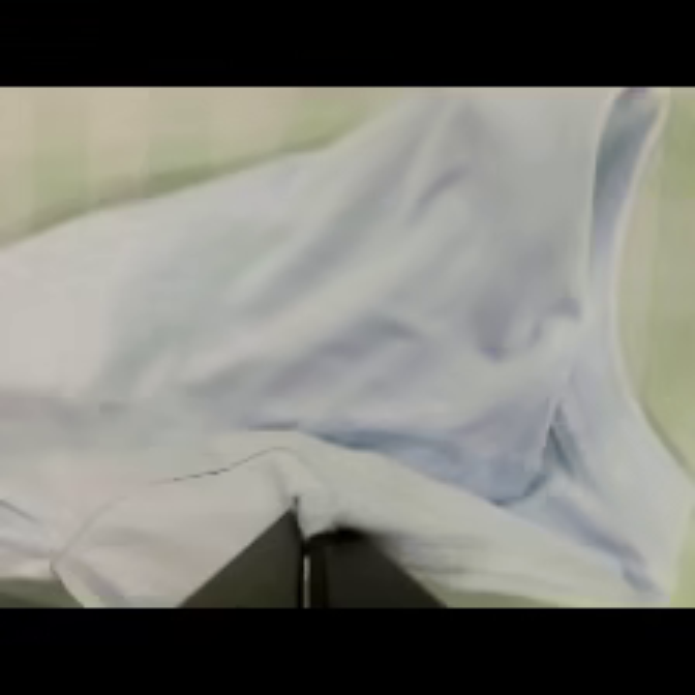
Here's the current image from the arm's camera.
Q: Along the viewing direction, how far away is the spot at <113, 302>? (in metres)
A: 0.344
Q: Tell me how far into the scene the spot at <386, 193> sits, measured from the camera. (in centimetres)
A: 30.7
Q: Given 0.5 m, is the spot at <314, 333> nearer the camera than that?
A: yes
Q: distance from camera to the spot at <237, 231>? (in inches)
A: 12.9
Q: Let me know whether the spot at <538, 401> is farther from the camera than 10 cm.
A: yes
